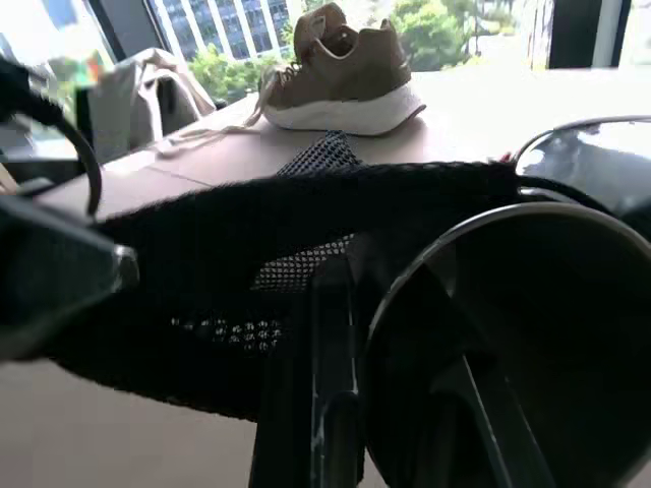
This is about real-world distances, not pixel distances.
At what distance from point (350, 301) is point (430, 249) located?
0.054 feet

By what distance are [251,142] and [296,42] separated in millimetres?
147

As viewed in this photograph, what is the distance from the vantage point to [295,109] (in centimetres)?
52.1

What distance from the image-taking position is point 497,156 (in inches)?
14.21

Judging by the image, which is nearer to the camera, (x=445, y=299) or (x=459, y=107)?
(x=445, y=299)

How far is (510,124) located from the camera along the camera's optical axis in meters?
0.416

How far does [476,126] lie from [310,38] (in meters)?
0.212

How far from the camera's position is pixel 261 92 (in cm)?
57.1

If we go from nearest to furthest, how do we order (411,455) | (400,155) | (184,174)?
(411,455), (400,155), (184,174)

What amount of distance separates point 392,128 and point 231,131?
0.305 meters

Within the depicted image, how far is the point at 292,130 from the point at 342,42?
0.139 metres

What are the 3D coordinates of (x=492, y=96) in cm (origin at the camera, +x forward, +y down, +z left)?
(48.8, -18.2, -21.1)

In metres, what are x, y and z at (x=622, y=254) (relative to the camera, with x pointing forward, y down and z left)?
(0.069, 0.002, -0.052)

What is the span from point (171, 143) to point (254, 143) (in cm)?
19.3

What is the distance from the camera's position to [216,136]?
0.644m

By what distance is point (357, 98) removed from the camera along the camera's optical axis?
0.450m

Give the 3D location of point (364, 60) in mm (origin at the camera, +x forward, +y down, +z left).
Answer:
(430, -198, -47)

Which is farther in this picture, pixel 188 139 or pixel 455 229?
pixel 188 139

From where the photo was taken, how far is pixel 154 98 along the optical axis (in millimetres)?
871

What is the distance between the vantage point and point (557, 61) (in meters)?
0.609

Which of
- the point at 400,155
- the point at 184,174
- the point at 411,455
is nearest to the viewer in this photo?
the point at 411,455

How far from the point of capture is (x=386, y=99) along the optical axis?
43.7cm
